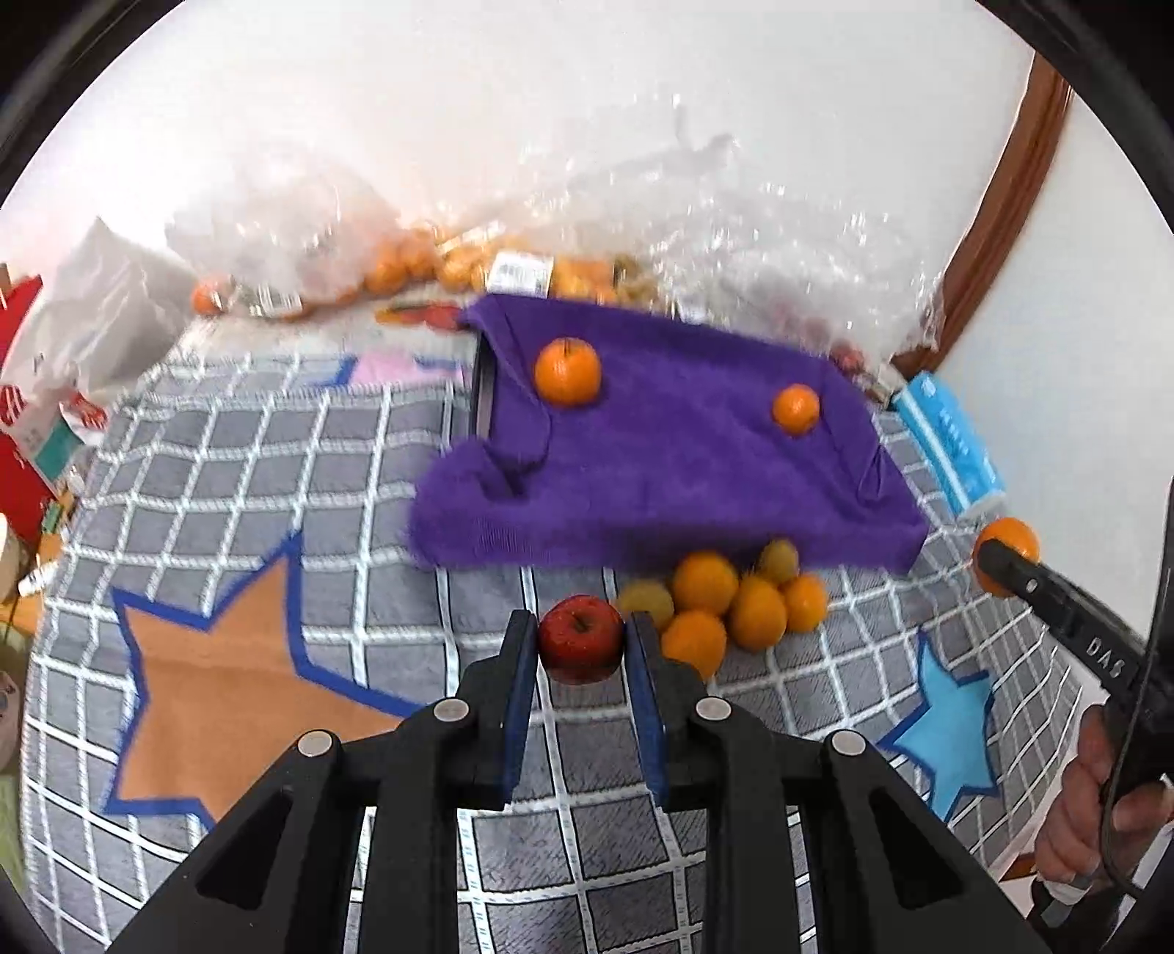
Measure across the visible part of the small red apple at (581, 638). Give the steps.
Real size ≈ 2.4 cm
Edge pixels: (581, 594), (581, 684)
Apparent size = 684 − 594 = 90 px
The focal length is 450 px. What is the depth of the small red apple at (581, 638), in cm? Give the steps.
Depth = focal length × real size / apparent size = 450 × 2.4 / 90 = 12.0 cm
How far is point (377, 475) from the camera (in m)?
0.23
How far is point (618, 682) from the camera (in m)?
0.20
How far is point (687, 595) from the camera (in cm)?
21.2
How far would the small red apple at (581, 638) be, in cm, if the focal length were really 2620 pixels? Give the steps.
Depth = focal length × real size / apparent size = 2620 × 2.4 / 90 = 69.9 cm
